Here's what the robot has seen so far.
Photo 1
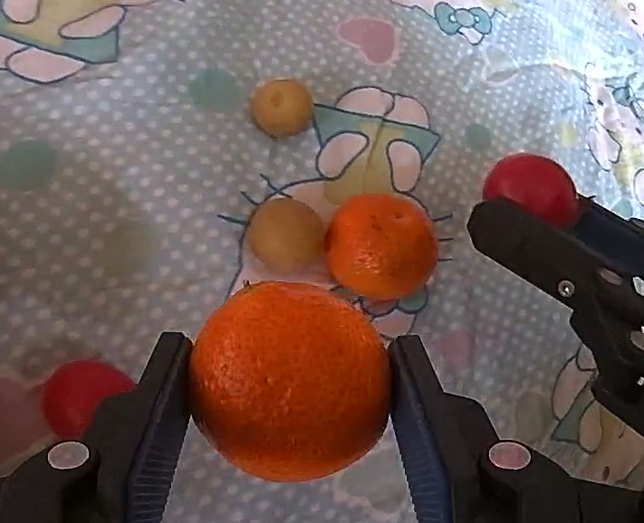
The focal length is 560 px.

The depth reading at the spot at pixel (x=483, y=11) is 304 millimeters.
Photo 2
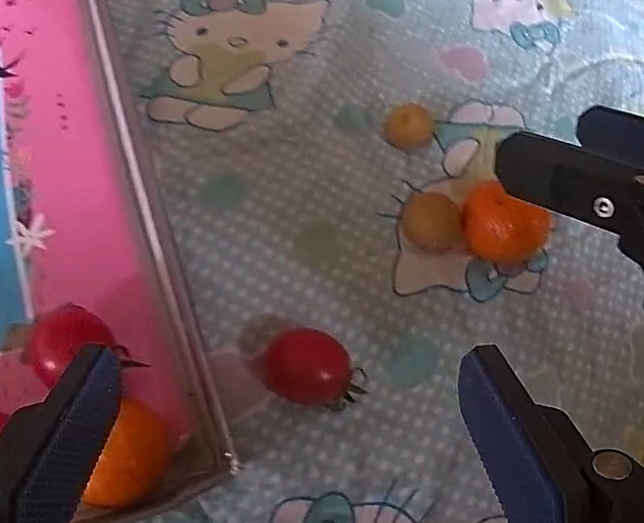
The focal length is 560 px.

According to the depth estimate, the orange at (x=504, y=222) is 240 millimeters from the camera.
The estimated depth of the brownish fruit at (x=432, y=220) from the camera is 243 millimeters.
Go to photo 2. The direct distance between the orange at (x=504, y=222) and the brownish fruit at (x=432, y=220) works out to 33 millimeters.
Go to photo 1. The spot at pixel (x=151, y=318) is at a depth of 176 millimeters.
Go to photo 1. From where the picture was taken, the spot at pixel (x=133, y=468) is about 78 millimeters away.
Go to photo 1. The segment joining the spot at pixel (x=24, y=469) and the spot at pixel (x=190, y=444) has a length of 100 millimeters.
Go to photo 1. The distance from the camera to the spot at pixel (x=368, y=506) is 182 millimeters.
